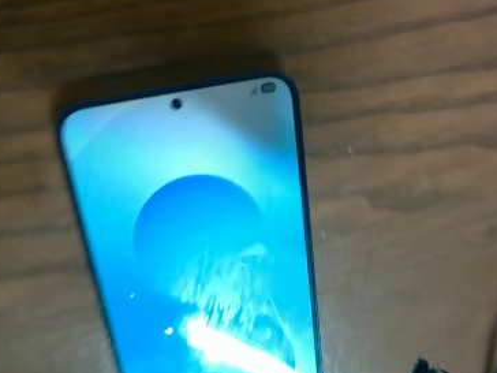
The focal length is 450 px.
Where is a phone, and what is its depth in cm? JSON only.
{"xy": [185, 155], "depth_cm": 13.7}
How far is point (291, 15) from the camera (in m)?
0.136
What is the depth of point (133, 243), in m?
0.144
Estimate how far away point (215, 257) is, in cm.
14.9
